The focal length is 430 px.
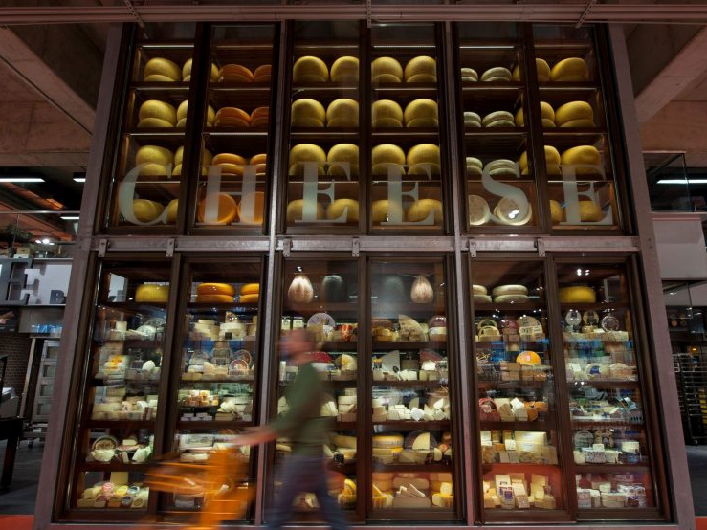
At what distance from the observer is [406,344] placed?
432cm

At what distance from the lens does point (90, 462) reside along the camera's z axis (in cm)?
419

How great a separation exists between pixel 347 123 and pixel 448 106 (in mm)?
1149

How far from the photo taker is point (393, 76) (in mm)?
5186

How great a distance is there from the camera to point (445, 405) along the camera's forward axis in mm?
4166

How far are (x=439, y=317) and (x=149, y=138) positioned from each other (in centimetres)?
394

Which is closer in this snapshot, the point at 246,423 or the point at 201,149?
the point at 246,423

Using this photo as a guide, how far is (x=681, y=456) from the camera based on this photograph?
12.8 feet

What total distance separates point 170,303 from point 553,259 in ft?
12.9

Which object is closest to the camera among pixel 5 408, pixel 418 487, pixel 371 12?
pixel 418 487

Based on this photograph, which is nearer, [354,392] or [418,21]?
[354,392]

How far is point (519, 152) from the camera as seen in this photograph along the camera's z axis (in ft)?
17.2

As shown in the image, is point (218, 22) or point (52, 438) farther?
point (218, 22)

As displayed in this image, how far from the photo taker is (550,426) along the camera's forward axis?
4.11 metres

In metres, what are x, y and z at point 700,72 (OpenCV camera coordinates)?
(4.74, -2.63, 5.83)

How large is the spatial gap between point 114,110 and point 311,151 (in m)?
2.26

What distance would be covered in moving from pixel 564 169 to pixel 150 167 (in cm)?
464

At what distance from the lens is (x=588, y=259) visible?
4.44 m

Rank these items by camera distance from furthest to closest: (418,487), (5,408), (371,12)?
(5,408) → (371,12) → (418,487)

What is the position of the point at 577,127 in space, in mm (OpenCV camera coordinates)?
(2549, -1557, 4881)

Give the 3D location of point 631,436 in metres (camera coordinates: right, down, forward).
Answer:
(2.75, 1.69, 4.15)

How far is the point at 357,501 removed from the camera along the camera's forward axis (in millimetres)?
3848

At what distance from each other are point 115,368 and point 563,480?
4530 millimetres
